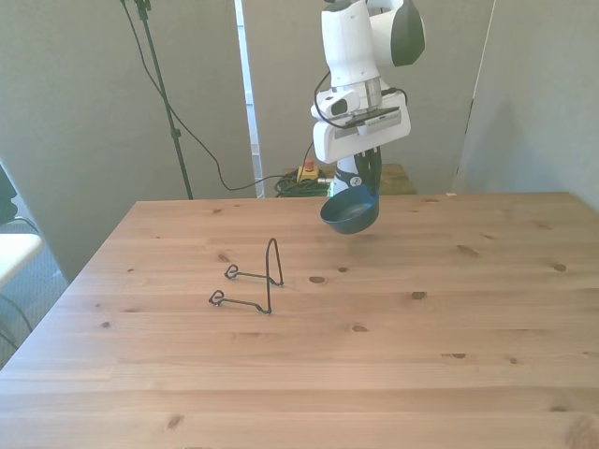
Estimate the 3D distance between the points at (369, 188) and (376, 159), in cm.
6.0
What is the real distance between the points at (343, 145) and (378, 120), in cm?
8.7
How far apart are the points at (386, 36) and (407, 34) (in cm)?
3.7
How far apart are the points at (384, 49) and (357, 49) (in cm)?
8.9
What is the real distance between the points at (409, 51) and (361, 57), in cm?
11.0
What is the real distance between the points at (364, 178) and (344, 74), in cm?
20.3
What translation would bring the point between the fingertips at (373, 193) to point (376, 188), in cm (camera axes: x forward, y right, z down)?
-1.4, 0.3, -0.8
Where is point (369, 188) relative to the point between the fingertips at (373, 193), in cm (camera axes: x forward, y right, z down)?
-1.2, -1.2, -0.8
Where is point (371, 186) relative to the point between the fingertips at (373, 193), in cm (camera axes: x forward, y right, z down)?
-2.1, -1.0, -1.1
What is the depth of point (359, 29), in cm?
59.4
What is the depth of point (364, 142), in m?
0.688
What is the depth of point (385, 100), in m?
0.695
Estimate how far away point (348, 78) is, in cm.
62.5
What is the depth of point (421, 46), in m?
0.664
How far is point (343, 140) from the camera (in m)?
0.670
